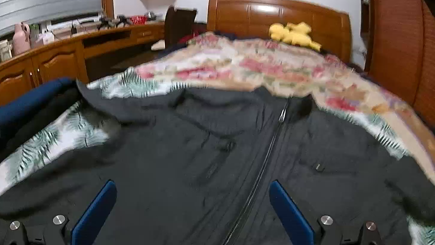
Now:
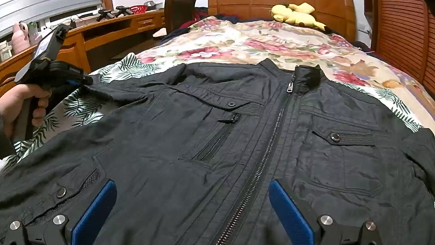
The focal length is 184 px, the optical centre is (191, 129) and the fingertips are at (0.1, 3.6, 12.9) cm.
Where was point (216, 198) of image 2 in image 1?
[213, 219]
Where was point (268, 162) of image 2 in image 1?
[258, 189]
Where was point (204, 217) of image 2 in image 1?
[203, 235]
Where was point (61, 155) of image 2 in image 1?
[68, 172]
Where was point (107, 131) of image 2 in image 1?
[112, 152]
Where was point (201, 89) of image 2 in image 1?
[200, 115]
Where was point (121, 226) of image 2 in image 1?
[132, 241]
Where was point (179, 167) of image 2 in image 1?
[181, 190]
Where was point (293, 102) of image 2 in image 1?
[284, 131]
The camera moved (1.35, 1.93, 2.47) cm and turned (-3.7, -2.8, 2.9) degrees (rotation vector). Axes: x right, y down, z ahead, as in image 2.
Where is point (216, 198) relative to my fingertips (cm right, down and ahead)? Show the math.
In image 1: (213, 219)
Lens distortion: too large to triangulate
Estimated depth ≈ 14.4 cm
Right of the camera ≈ 2.1 cm
Down from the camera ≈ 5.7 cm
Offset = (right, down, depth) - fingertips = (2.1, 5.7, 14.4) - (0.1, 3.6, 12.9) = (2.0, 2.1, 1.5) cm
Between the fingers? no
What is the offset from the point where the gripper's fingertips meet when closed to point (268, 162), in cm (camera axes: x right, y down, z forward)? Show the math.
In image 1: (258, 189)
Lens distortion: too large to triangulate
Estimated depth ≈ 17.6 cm
Right of the camera ≈ 8.0 cm
Down from the camera ≈ 3.4 cm
Offset = (right, down, depth) - fingertips = (8.0, 3.4, 17.6) - (0.1, 3.6, 12.9) = (7.9, -0.2, 4.7) cm
Between the fingers? no
